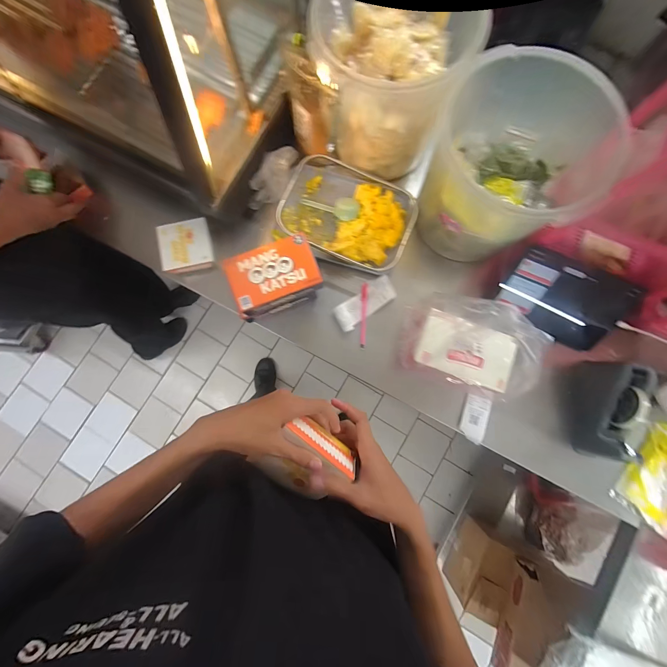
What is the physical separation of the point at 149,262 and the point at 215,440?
658 mm

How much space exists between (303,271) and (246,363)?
0.976m

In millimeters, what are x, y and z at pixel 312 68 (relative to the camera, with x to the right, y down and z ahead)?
(-36, -459, 500)

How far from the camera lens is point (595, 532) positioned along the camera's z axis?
3.355 ft

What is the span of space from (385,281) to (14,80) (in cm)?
80.7

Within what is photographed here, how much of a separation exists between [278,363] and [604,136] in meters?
1.280

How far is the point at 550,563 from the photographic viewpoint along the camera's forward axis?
3.537 ft

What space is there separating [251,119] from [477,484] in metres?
1.536

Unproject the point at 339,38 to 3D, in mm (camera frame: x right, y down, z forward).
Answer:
(11, -549, 538)

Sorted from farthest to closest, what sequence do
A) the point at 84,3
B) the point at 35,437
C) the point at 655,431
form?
the point at 35,437 > the point at 655,431 > the point at 84,3

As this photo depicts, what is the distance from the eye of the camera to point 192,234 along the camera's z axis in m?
0.651

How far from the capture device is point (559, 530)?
43.33 inches

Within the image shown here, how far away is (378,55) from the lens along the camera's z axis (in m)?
0.524

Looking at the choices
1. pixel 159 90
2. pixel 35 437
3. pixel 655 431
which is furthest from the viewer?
pixel 35 437

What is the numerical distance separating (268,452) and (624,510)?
0.771m

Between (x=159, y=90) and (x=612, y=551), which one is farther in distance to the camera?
(x=612, y=551)

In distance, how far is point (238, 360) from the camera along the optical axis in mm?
1426

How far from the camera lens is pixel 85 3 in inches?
19.38

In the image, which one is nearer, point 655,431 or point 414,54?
point 414,54

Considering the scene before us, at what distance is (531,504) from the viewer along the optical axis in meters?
1.124

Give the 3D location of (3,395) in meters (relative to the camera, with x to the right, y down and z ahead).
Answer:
(-1.538, 0.289, 1.344)

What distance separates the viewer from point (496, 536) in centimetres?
122.4
